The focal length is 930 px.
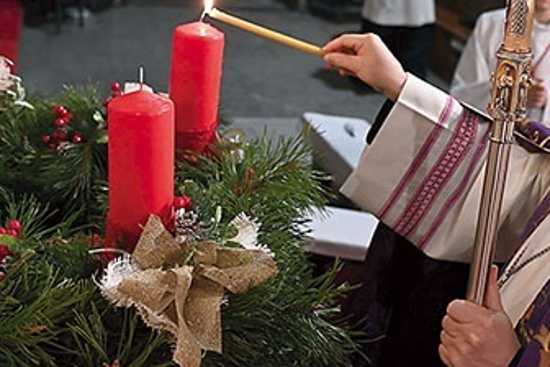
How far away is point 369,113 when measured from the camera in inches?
219

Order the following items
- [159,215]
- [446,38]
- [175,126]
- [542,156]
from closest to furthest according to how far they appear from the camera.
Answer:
[159,215] → [175,126] → [542,156] → [446,38]

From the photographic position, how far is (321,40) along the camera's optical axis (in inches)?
291

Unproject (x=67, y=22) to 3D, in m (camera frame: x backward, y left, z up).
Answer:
(-7.10, 1.57, 1.23)

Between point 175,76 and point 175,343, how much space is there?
13.7 inches

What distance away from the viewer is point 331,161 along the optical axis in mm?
2922

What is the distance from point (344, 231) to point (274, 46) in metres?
4.70

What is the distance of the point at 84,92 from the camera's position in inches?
49.8

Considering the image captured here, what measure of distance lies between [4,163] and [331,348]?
449 millimetres

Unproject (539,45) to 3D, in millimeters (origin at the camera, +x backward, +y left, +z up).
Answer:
(-3179, -924, 483)

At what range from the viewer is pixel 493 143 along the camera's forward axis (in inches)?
40.3

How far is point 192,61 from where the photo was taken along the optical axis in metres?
1.05

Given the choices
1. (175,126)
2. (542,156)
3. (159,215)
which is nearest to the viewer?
(159,215)

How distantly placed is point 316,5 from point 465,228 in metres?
6.96

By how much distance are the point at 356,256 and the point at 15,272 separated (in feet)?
4.64

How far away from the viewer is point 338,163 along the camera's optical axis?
9.48 feet

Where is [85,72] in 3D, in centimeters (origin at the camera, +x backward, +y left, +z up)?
(-589, 119, 70)

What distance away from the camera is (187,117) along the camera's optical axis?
109 cm

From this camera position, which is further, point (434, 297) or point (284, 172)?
point (434, 297)

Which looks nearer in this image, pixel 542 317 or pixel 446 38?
pixel 542 317

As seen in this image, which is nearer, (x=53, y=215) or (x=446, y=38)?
(x=53, y=215)

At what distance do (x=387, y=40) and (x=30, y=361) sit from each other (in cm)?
567

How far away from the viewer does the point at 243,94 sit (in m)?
5.68
